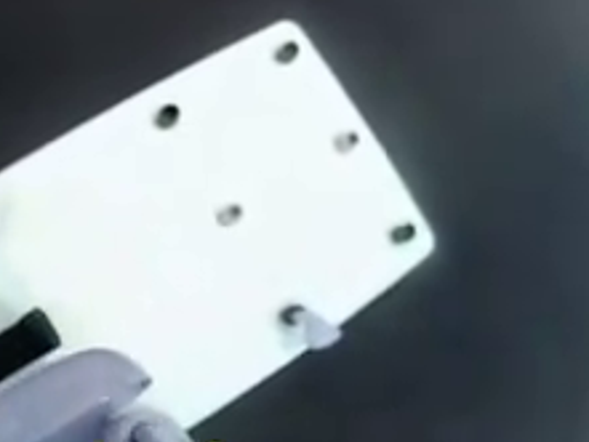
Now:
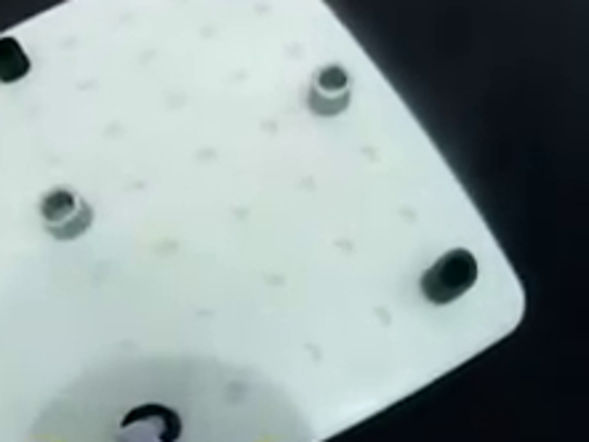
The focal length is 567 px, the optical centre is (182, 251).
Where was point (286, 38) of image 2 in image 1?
[324, 110]
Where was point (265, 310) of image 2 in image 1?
[333, 256]
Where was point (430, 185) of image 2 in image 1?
[394, 190]
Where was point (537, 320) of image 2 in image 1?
[440, 250]
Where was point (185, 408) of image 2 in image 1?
[307, 305]
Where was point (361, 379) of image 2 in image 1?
[374, 283]
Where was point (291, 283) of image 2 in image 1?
[342, 243]
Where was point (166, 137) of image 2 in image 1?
[274, 170]
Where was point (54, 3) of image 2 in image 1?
[175, 67]
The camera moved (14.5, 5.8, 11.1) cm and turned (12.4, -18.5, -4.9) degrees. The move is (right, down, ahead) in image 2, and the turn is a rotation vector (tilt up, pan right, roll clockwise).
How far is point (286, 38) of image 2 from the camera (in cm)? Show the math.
In image 1: (324, 110)
Lens distortion: too large to triangulate
Depth ≈ 16.2 cm
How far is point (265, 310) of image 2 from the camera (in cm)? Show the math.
In image 1: (333, 256)
Lens distortion: small
With the camera's turn undone = (333, 256) rotated by (-12.4, 18.5, 4.9) degrees = (558, 418)
Parallax in x = 558 − 265 = 293 px
Pixels from centre = 558 − 182 = 376 px
Depth = (focal length × move right − pixels from centre × move ahead) / parallax = (567 × 14.5 − 376 × 11.1) / 293 = (8221.5 − 4173.6) / 293 = 4047.9 / 293 = 13.8 cm
